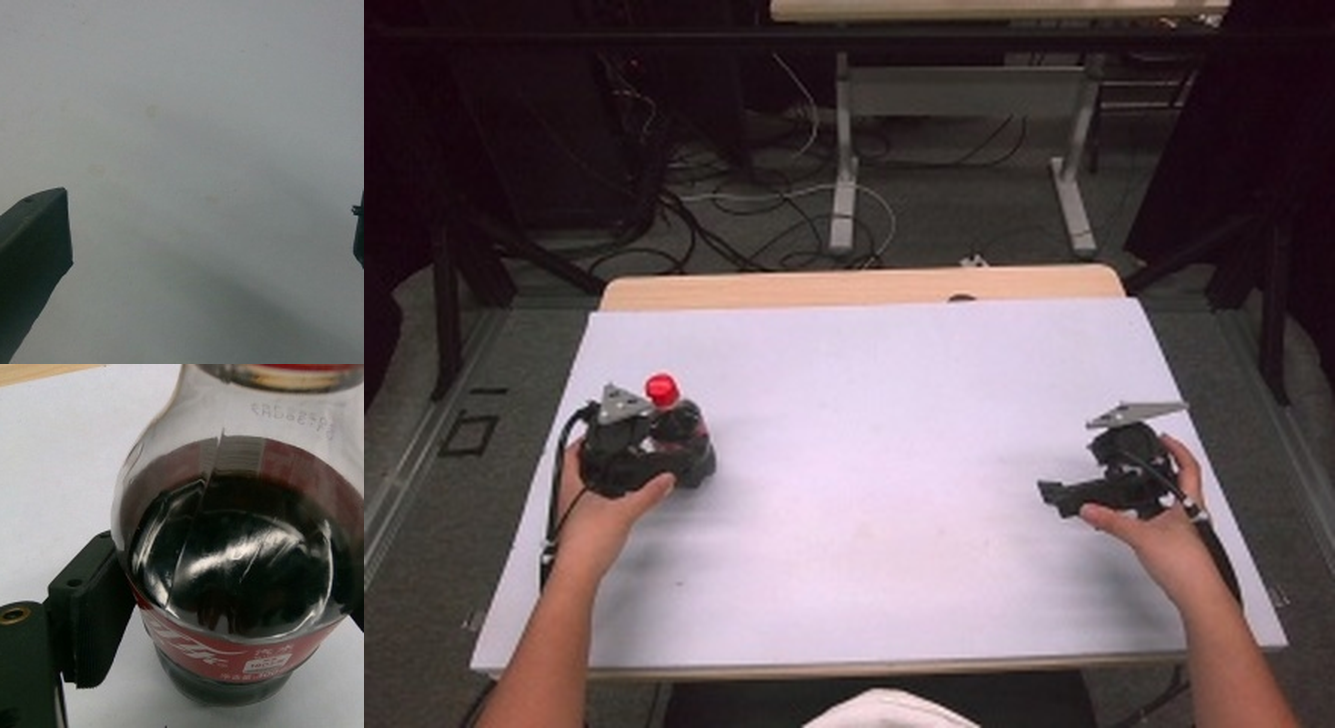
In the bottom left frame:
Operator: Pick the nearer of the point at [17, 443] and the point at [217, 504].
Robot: The point at [217, 504]
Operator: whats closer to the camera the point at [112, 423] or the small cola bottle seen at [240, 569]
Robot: The small cola bottle seen at [240, 569]
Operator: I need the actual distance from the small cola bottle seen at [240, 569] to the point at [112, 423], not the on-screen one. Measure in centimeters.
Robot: 21.2 cm
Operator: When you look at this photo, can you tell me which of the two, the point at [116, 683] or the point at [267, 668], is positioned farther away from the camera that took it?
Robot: The point at [116, 683]
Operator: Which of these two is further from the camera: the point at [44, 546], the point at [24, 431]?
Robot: The point at [24, 431]
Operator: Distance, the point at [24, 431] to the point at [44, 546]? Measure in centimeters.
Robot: 10.6 cm
